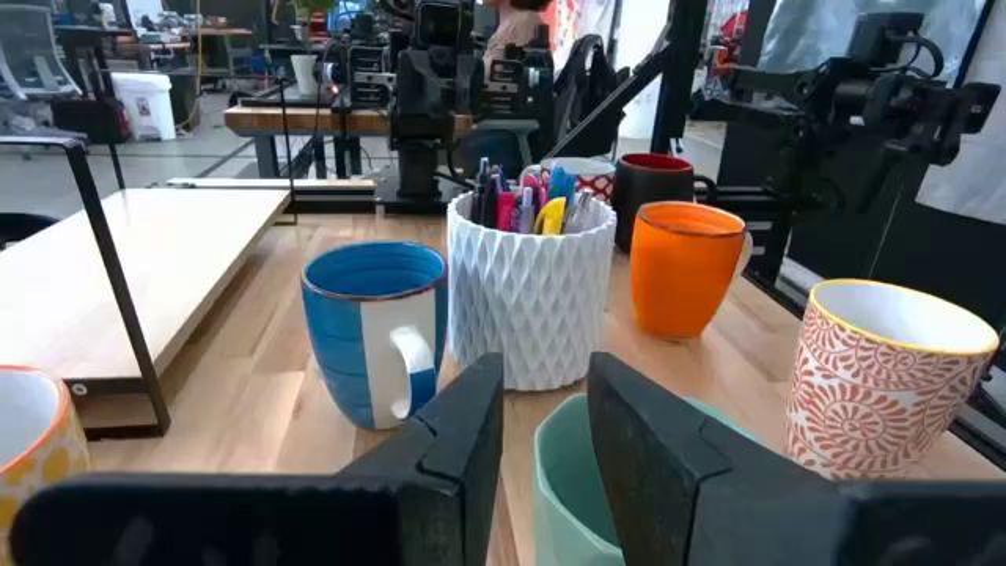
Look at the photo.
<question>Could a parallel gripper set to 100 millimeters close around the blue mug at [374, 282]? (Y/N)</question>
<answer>Y</answer>
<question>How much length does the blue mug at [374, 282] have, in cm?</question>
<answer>12.1 centimeters</answer>
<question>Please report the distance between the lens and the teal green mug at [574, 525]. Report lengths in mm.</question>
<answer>154 millimeters</answer>
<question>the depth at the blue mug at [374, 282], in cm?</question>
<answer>34.7 centimeters</answer>
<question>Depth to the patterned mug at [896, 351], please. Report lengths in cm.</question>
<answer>24.9 centimeters</answer>
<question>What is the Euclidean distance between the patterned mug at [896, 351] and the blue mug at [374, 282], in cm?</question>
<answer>30.1 centimeters</answer>
